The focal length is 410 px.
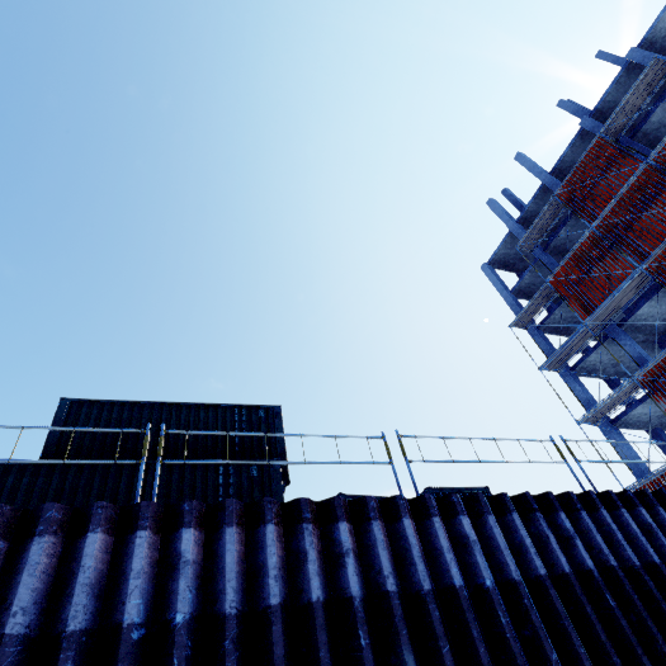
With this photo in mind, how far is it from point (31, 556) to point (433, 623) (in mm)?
4600

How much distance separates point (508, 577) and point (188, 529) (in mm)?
4463

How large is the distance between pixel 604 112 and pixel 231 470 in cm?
3249

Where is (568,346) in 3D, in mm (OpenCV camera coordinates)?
(14351, 863, 25225)

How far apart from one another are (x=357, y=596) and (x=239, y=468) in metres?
5.24

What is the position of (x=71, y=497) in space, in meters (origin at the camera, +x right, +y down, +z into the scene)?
(-5.23, 3.30, 7.97)

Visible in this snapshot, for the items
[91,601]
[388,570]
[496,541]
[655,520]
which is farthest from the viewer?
[655,520]

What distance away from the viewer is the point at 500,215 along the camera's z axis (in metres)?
33.9

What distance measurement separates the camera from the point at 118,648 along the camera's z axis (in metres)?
3.86

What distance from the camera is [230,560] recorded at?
186 inches

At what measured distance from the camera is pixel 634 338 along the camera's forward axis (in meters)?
25.3

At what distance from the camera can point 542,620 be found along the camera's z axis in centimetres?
564

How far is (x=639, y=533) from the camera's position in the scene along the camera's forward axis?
7206mm

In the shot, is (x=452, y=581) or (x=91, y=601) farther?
(x=452, y=581)

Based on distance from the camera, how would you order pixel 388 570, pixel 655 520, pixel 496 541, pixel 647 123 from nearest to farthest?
pixel 388 570, pixel 496 541, pixel 655 520, pixel 647 123

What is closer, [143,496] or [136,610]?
[136,610]

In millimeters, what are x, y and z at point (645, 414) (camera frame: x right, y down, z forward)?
(17729, 4638, 23681)

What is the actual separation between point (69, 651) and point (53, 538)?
1.12m

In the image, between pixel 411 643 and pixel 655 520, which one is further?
pixel 655 520

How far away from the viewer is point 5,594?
3.93 m

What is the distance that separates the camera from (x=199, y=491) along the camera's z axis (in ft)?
29.0

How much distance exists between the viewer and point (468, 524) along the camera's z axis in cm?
617

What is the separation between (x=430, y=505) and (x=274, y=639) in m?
2.87
